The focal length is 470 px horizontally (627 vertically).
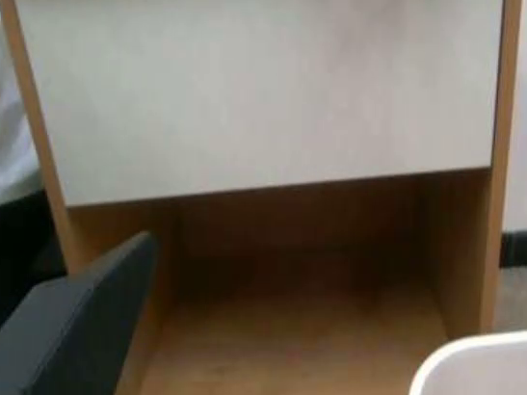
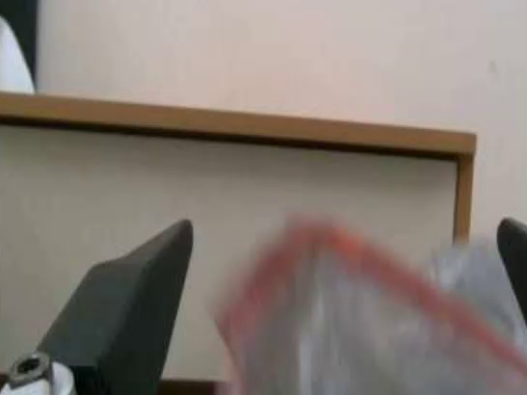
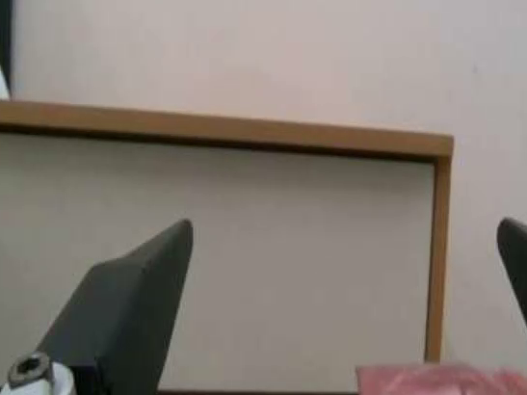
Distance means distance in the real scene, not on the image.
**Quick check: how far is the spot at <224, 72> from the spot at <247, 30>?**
5.6 cm.

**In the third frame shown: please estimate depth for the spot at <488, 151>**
69.7 cm.

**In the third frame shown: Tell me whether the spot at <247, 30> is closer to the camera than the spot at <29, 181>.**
No.

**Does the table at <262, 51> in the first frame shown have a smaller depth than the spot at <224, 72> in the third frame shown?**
Yes.

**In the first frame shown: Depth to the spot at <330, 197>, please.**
70.8 cm.

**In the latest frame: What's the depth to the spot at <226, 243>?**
36.5 cm.

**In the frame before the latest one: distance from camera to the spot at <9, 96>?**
35.1 cm.

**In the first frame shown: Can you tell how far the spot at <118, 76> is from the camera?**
37.9 cm.

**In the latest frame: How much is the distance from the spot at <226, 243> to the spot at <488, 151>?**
50.4 cm.

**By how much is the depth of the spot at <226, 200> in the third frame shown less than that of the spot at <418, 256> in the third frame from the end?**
30.0 cm.

